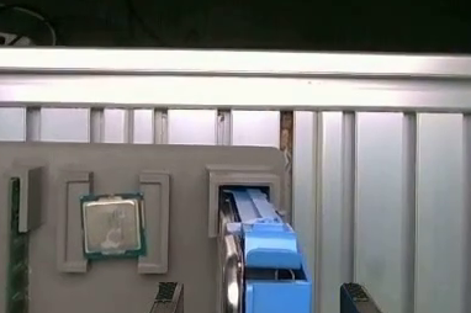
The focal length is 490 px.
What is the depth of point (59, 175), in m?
0.290
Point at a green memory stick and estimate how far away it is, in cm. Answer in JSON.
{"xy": [17, 266], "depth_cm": 27.9}
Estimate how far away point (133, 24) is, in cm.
114.1
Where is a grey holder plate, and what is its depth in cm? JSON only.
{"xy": [178, 166], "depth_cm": 29.9}
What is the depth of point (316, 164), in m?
0.312
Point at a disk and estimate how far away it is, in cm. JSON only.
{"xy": [266, 275], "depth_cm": 15.1}
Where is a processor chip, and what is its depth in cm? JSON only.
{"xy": [112, 224], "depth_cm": 28.5}
